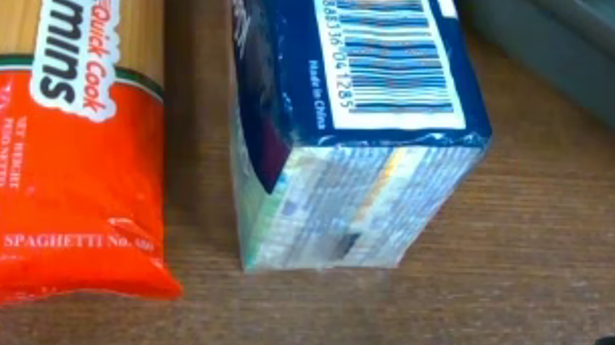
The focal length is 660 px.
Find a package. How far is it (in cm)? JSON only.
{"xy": [361, 120], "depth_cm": 14.4}
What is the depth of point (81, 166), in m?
0.178
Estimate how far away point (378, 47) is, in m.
0.155
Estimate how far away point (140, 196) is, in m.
0.183
